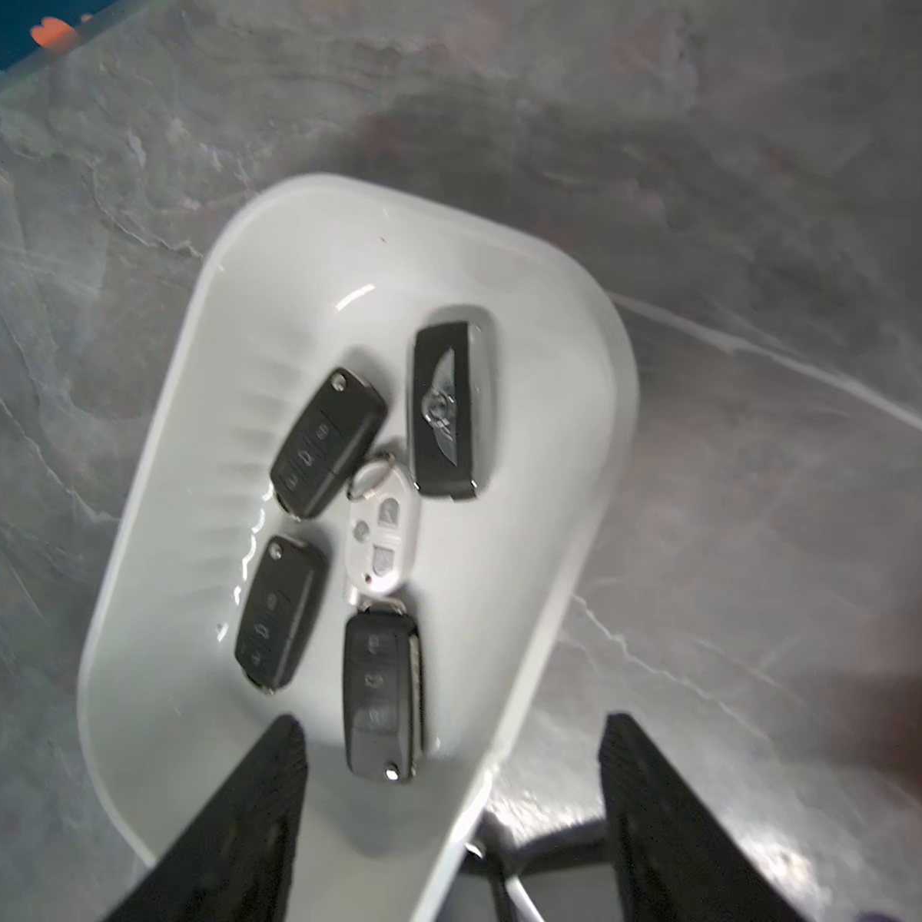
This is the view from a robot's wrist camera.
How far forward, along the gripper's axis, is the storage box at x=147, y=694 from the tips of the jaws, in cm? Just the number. 8.4
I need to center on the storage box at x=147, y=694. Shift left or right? left
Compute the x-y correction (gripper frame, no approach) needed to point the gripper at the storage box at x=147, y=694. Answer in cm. left 11.8 / down 9.0
